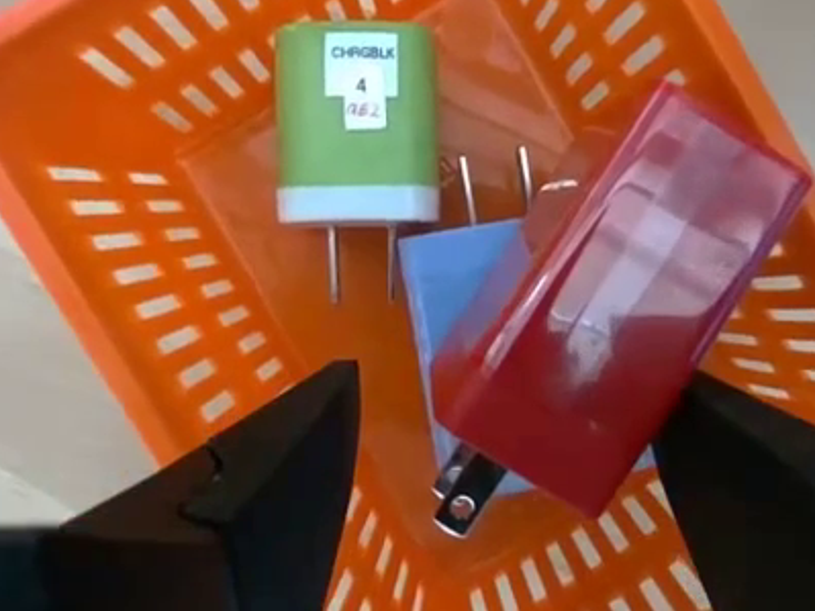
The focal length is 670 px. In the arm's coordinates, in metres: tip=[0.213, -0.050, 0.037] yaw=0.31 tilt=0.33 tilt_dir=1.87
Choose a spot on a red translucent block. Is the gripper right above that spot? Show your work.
Red translucent block: pixel (615, 301)
Spot straight below the gripper: (513, 388)
Gap right in the image ≈ 0.011 m
Gap up in the image ≈ 0.015 m
Image right, in the arm's axes = (cos(yaw), sin(yaw)) = (cos(0.31), sin(0.31)) = (0.952, 0.305)
Image up, in the arm's axes = (-sin(yaw), cos(yaw)) = (-0.305, 0.952)
Move = gap right * image right + gap up * image up = 0.011 * (0.952, 0.305) + 0.015 * (-0.305, 0.952) = (0.006, 0.018) m
Target = tip + move = (0.213, -0.050) + (0.006, 0.018) = (0.219, -0.032) m
Distance to move = sqrt(0.006^2 + 0.018^2) = 0.019 m
Lined up (within 0.02 m)? 0.019 < 0.02, so yes
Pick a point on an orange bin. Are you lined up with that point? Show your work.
Orange bin: pixel (45, 56)
Spot straight below the gripper: (513, 388)
Gap right in the image ≈ -0.076 m
Gap up in the image ≈ 0.054 m
Image right, in the arm's axes = (cos(yaw), sin(yaw)) = (cos(0.31), sin(0.31)) = (0.952, 0.305)
Image up, in the arm's axes = (-sin(yaw), cos(yaw)) = (-0.305, 0.952)
Move = gap right * image right + gap up * image up = -0.076 * (0.952, 0.305) + 0.054 * (-0.305, 0.952) = (-0.089, 0.028) m
Target = tip + move = (0.213, -0.050) + (-0.089, 0.028) = (0.124, -0.022) m
Distance to move = sqrt((-0.089)^2 + 0.028^2) = 0.093 m
Lined up (within 0.02 m)? 0.093 >= 0.02, so no
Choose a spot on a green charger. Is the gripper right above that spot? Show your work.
Green charger: pixel (344, 125)
Spot straight below the gripper: (513, 388)
Gap right in the image ≈ -0.030 m
Gap up in the image ≈ 0.046 m
Image right, in the arm's axes = (cos(yaw), sin(yaw)) = (cos(0.31), sin(0.31)) = (0.952, 0.305)
Image up, in the arm's axes = (-sin(yaw), cos(yaw)) = (-0.305, 0.952)
Move = gap right * image right + gap up * image up = -0.030 * (0.952, 0.305) + 0.046 * (-0.305, 0.952) = (-0.043, 0.035) m
Target = tip + move = (0.213, -0.050) + (-0.043, 0.035) = (0.170, -0.015) m
Distance to move = sqrt((-0.043)^2 + 0.035^2) = 0.055 m
Lined up (within 0.02 m)? 0.055 >= 0.02, so no
